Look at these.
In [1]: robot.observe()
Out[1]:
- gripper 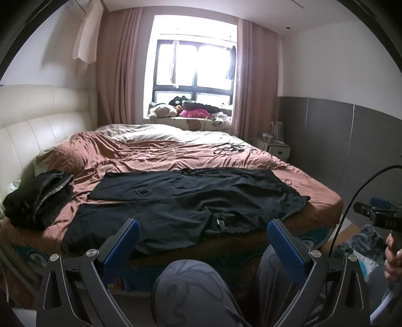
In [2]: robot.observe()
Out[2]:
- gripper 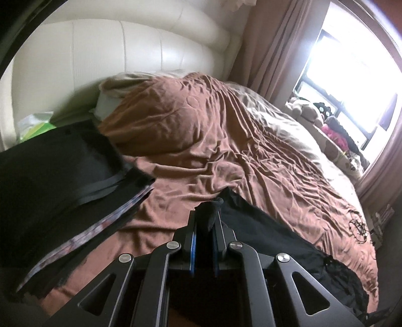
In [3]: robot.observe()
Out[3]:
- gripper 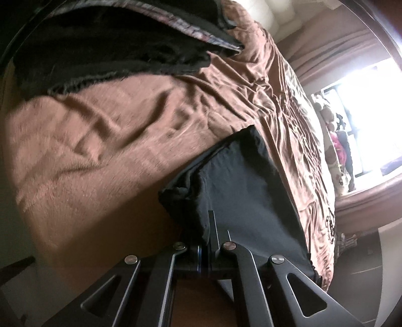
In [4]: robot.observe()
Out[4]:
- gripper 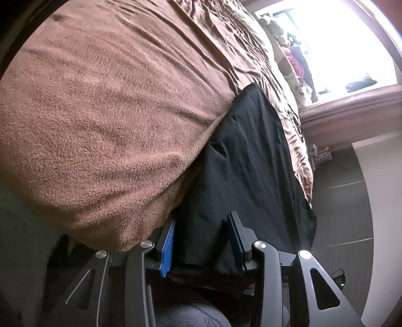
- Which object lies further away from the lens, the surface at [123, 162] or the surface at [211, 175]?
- The surface at [211, 175]
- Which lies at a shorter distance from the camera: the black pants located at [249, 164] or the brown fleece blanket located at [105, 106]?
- The brown fleece blanket
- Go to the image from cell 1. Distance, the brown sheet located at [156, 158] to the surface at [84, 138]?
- Roughly 0.61 m
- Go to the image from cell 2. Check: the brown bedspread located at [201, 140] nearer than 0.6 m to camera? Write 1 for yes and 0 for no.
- 1
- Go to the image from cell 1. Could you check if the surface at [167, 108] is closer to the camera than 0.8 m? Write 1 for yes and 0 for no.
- 0
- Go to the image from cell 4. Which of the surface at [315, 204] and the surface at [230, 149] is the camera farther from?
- The surface at [315, 204]
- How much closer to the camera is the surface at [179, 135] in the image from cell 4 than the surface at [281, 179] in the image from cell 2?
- 0.41 m
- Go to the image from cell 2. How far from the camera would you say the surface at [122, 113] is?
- Roughly 0.36 m
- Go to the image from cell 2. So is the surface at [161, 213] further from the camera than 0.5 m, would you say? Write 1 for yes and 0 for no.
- 0
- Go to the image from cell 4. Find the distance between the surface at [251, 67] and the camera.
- Roughly 0.40 m
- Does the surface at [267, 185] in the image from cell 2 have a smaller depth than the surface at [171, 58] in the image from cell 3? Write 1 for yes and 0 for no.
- 0
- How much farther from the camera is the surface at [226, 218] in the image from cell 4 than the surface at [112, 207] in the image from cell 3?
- 0.02 m
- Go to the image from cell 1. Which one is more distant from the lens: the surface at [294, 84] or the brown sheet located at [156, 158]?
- The surface at [294, 84]
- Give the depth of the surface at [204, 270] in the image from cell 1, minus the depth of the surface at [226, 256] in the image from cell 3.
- 0.17 m
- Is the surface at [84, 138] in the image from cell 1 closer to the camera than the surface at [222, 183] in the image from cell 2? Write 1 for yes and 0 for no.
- 0
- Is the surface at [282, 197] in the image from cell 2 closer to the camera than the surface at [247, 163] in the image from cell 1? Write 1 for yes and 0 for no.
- 1
